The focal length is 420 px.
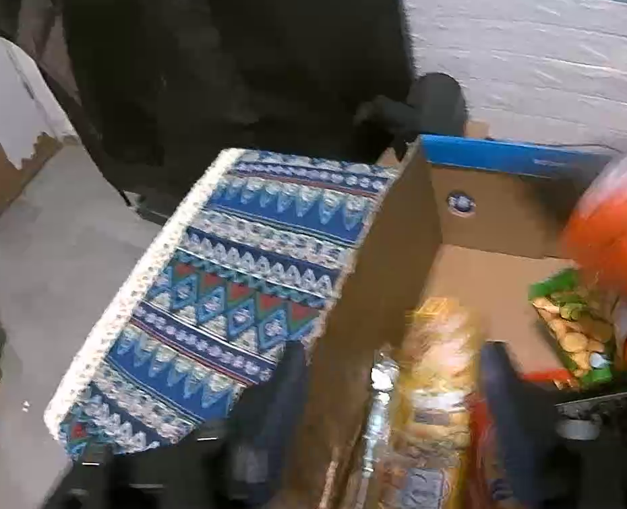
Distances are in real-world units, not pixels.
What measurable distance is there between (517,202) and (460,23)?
2.156ft

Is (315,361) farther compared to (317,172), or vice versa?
(317,172)

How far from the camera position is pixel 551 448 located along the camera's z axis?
63 millimetres

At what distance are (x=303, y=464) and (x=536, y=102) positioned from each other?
898mm

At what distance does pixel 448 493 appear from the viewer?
0.533 feet

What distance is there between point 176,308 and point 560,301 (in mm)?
345

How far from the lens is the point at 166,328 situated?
392 mm

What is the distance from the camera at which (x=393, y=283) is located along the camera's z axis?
27.3cm

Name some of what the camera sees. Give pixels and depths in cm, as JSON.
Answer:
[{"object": "open cardboard box", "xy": [388, 275], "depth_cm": 26.6}, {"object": "woven cloth", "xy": [233, 288], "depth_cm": 40.0}, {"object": "yellow snack pack", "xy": [419, 470], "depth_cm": 17.5}]

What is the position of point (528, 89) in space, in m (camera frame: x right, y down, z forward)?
(0.462, -0.370, 0.774)

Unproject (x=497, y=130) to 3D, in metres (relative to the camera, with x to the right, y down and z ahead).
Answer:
(0.435, -0.301, 0.900)

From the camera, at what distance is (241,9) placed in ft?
1.461

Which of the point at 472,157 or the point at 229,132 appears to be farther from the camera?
the point at 229,132

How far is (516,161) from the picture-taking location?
0.262 m

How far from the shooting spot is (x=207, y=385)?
345 millimetres

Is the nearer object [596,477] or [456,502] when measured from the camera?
[596,477]

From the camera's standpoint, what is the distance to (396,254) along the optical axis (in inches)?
10.74

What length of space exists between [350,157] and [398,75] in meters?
0.235
